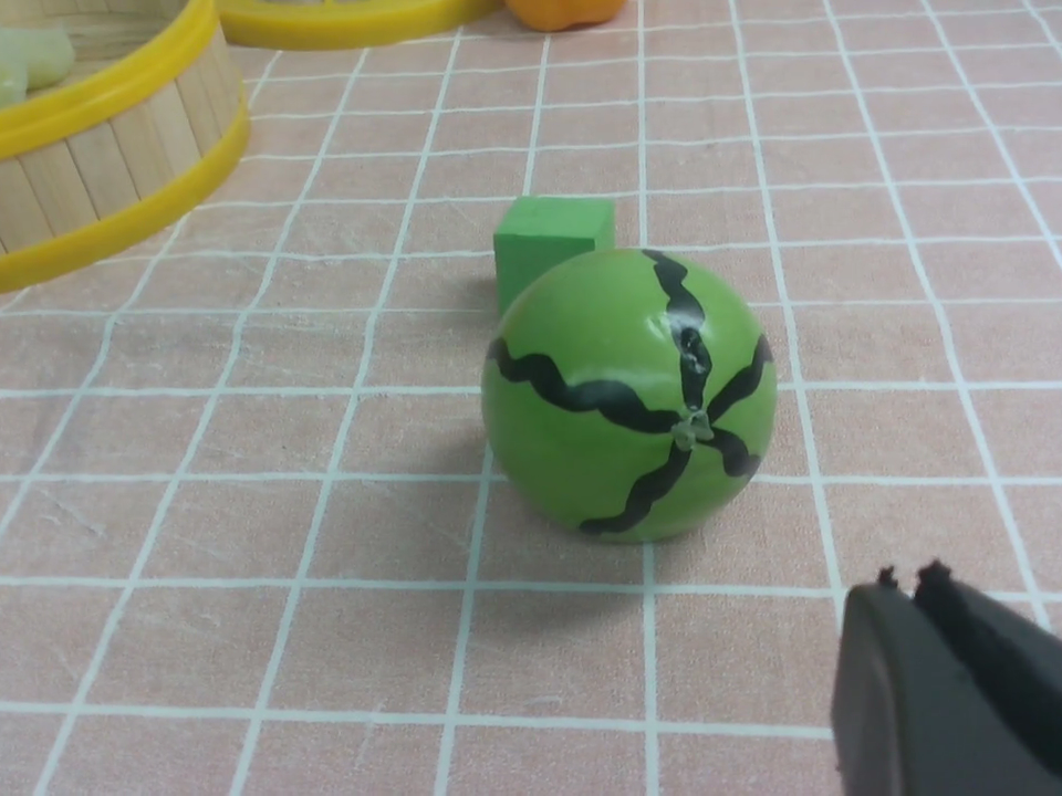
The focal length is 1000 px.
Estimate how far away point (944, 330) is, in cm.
33.0
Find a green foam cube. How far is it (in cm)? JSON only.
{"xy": [555, 228], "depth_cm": 32.9}
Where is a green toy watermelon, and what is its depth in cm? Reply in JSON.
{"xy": [628, 385], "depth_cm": 23.2}
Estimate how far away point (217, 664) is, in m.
0.267
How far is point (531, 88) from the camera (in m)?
0.484
